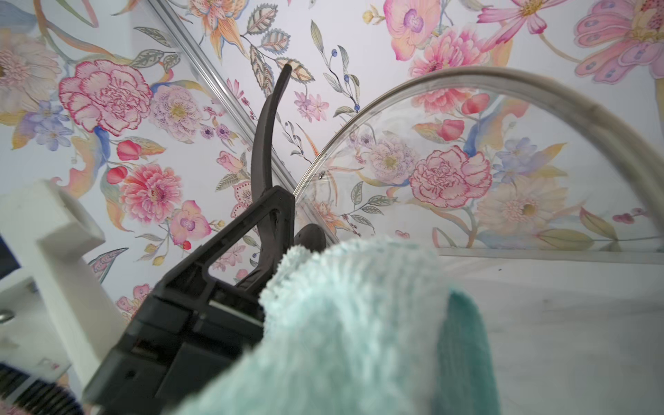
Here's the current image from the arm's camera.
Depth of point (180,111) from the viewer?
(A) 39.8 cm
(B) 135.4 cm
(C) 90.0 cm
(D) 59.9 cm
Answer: (D)
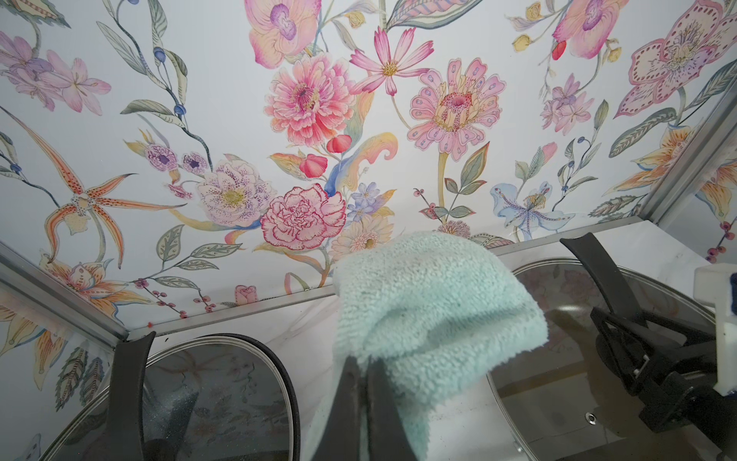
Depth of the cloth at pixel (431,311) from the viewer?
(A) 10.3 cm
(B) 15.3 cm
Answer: (A)
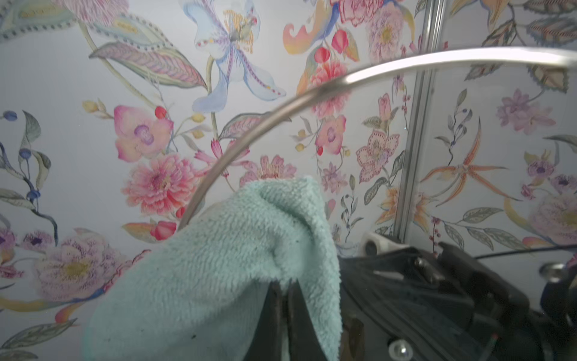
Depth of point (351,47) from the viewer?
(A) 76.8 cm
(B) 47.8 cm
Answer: (B)
